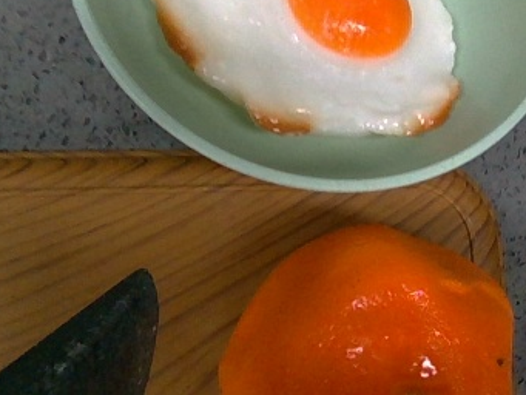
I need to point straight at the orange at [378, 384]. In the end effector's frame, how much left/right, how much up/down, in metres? It's 0.005 metres left and 0.031 metres down in the gripper's frame.
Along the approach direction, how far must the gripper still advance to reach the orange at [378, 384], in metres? Roughly 0.009 metres ahead of the tips.
